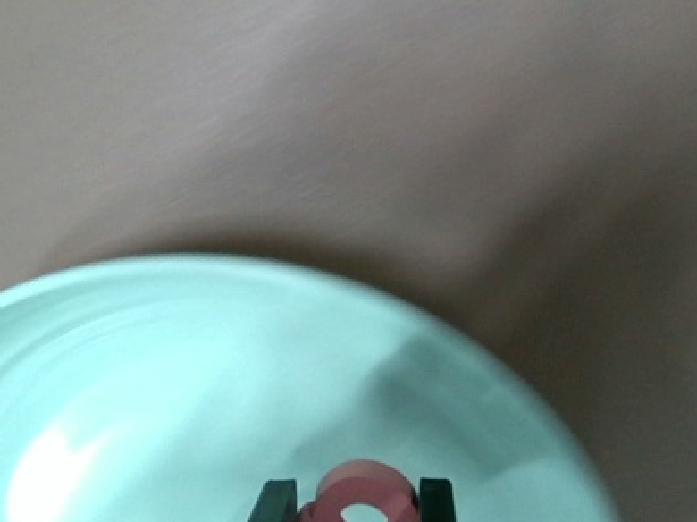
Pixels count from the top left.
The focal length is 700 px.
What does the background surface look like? It is a plain, blurry greyish-brown surface with soft shadows on it.
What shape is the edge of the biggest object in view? Its edge is curved, like part of a circle.
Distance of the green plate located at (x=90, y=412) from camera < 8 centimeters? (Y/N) N
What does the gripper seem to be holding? It seems to be holding a pinkish-red ring-shaped object between its two dark fingers.
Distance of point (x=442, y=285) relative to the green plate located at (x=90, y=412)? The Euclidean distance from the green plate located at (x=90, y=412) to point (x=442, y=285) measures 9.3 centimeters.
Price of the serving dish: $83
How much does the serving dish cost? $83
